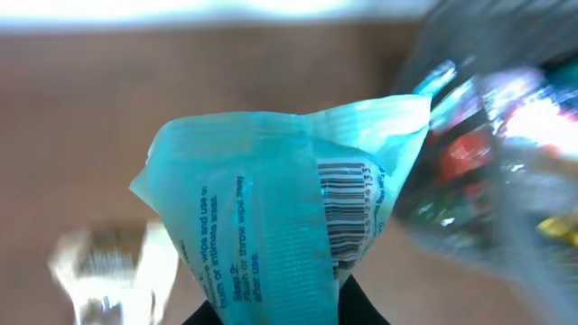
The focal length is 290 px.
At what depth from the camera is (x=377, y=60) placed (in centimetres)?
48.1

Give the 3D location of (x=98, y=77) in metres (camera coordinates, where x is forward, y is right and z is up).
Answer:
(0.456, -0.302, 0.135)

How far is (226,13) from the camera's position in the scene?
47.7cm

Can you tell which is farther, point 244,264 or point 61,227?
point 61,227

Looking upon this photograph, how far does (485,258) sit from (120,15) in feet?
2.186

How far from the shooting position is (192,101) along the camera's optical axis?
452mm

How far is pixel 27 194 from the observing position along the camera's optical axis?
409 millimetres

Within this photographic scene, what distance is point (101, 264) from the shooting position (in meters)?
0.354

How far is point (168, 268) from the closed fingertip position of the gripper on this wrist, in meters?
0.342

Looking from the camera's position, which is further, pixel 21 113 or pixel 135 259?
pixel 21 113

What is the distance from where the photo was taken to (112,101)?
0.447m

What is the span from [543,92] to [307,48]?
32.7 cm

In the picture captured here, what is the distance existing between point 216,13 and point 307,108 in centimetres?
21.9

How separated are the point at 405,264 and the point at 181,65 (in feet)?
1.481

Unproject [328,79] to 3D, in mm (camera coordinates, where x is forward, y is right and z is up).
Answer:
(469, 60, 134)

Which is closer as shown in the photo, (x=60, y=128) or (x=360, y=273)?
(x=360, y=273)

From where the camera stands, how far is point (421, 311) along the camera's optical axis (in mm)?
391

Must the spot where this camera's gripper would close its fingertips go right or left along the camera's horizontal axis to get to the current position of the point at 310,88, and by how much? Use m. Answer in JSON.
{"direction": "right", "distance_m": 0.031}

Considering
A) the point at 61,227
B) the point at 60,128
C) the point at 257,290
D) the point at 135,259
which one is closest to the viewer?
the point at 257,290

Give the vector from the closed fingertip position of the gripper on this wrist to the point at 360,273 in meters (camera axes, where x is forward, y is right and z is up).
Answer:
(0.305, 0.096, -0.117)

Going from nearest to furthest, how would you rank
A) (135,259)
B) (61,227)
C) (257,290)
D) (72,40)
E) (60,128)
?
1. (257,290)
2. (135,259)
3. (61,227)
4. (60,128)
5. (72,40)

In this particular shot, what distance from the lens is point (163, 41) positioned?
47.5cm

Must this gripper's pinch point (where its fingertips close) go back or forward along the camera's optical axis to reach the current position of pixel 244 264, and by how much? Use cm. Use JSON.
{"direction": "back", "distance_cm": 3.5}

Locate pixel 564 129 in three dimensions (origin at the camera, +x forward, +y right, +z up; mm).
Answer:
(355, 335, 41)

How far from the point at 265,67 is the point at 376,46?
0.189 m

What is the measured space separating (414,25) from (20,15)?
638 mm

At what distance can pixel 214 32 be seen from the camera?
19.01 inches
